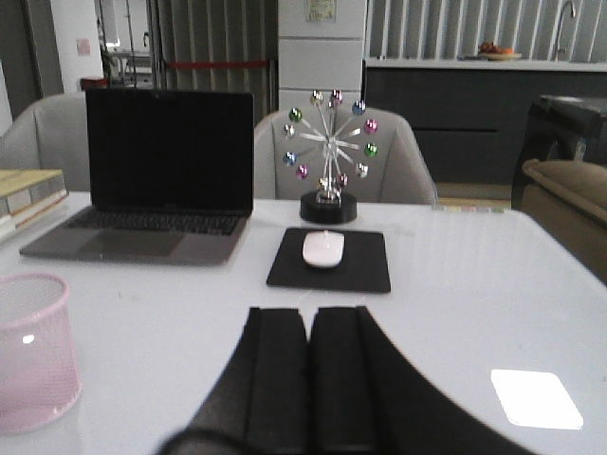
Which would the camera see as farther away: point column 220, row 403 or point column 229, row 209?
Answer:
point column 229, row 209
What's the camera depth reading for point column 367, row 416? No need to be exact.
Answer:
8 centimeters
Point column 333, row 350 and point column 575, row 114: how much farther off is the second one? No need to be exact.
Answer:
169 centimeters
What's the depth to point column 470, row 330? No need to be exact.
Answer:
52 centimeters
Checking: how far is point column 333, row 248 from my camera right now? No need to be exact.
Answer:
66 centimeters
How far would I have to move to get from point column 220, row 403 to point column 575, row 114 in a straight line? No need to be exact.
Answer:
205 centimeters
